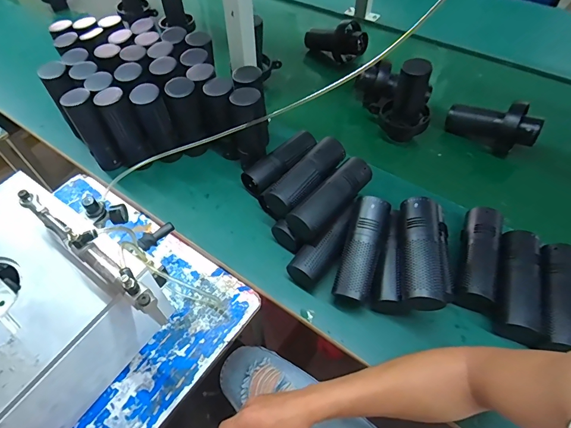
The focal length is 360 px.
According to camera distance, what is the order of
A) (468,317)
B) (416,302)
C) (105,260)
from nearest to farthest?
(105,260), (416,302), (468,317)

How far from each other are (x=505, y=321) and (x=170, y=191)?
0.597 metres

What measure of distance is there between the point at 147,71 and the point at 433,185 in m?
0.632

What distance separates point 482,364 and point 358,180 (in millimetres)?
299

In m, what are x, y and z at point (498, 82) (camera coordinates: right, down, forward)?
(0.526, -0.328, 0.950)

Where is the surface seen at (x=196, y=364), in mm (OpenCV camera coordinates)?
(-136, 228, 541)

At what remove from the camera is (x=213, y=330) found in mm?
568

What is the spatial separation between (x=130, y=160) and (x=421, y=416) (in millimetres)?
660

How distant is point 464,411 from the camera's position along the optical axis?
1.513 feet

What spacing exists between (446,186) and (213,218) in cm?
49.6

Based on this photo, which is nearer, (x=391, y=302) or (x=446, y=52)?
(x=391, y=302)

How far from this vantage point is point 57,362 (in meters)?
0.402

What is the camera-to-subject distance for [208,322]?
57.6 cm

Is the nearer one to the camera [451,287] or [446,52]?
[451,287]

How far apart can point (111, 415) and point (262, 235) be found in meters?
0.358

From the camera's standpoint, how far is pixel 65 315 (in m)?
0.422

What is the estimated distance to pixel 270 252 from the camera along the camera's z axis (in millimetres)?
634

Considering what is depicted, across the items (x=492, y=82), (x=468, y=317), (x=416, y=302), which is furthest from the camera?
(x=492, y=82)

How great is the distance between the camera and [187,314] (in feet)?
1.923

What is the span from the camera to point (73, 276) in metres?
0.449

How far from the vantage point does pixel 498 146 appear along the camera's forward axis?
2.517 feet

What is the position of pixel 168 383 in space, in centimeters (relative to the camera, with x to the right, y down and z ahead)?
(-17.5, 25.1, 52.4)

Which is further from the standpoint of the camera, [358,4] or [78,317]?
[358,4]
